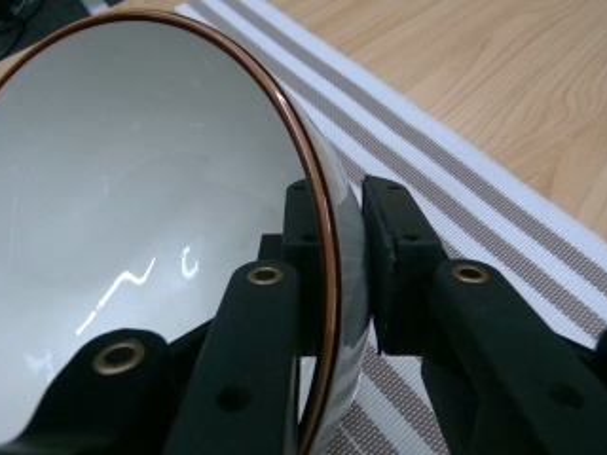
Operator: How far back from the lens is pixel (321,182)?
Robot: Estimated at 3.2 inches.
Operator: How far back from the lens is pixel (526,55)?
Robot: Estimated at 11.1 inches.
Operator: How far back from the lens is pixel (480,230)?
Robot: Estimated at 8.6 inches.
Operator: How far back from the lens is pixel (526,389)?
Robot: Estimated at 1.9 inches.
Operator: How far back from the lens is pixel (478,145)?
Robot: Estimated at 9.7 inches.
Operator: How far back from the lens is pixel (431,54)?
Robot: Estimated at 11.5 inches.
